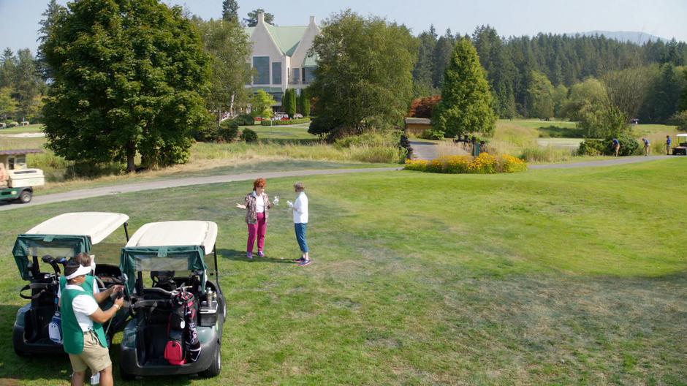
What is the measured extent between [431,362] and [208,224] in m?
3.80

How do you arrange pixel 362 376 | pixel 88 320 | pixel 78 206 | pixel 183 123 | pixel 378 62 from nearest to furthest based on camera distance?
1. pixel 88 320
2. pixel 362 376
3. pixel 78 206
4. pixel 183 123
5. pixel 378 62

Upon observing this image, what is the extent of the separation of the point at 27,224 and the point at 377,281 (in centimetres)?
1215

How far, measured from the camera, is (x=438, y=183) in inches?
1056

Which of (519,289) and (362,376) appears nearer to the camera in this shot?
(362,376)

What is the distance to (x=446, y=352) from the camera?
28.7ft

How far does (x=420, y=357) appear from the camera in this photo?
852 centimetres

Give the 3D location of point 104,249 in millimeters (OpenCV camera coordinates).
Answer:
(-4334, 1026, 10836)

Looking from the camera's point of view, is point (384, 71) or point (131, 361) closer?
point (131, 361)

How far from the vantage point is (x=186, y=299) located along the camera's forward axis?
7156 millimetres

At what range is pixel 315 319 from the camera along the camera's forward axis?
9.90 m

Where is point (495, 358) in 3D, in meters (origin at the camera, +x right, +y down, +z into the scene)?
(2.17, 2.36, 8.54)

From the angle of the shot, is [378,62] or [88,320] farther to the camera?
[378,62]

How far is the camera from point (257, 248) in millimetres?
14289

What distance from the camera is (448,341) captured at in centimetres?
914

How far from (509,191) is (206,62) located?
23265mm

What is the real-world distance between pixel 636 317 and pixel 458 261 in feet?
14.9

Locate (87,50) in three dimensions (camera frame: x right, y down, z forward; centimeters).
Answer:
(-1461, -815, 3412)

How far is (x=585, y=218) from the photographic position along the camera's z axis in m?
21.0

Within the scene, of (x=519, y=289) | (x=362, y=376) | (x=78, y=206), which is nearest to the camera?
(x=362, y=376)

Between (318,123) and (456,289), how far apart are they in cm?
5124

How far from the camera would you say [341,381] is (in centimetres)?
779

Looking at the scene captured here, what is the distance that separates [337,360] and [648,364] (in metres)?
4.35
